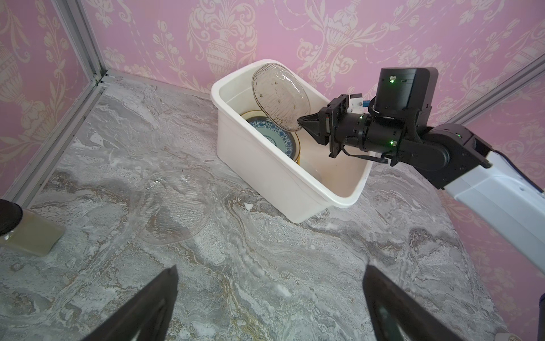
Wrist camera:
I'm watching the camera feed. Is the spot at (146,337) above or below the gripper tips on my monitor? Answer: below
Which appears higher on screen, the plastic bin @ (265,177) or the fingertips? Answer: the plastic bin @ (265,177)
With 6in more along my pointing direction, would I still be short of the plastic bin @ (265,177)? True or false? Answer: true
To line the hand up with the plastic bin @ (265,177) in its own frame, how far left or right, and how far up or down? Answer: left: 0.2in / down: 4.4in
